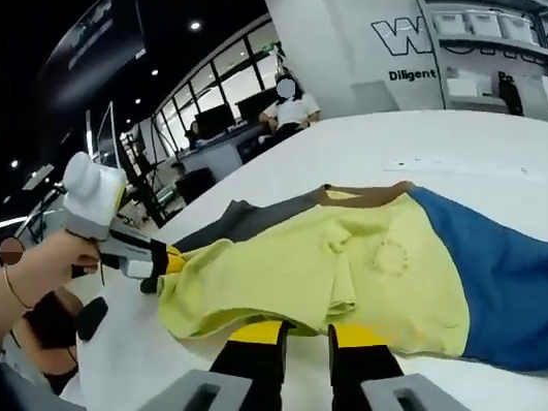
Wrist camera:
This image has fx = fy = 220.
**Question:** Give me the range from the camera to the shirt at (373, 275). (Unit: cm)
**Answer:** 16 cm.

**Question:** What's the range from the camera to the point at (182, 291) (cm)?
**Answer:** 19 cm.

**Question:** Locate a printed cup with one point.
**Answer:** This image doesn't seem to have a printed cup in it.

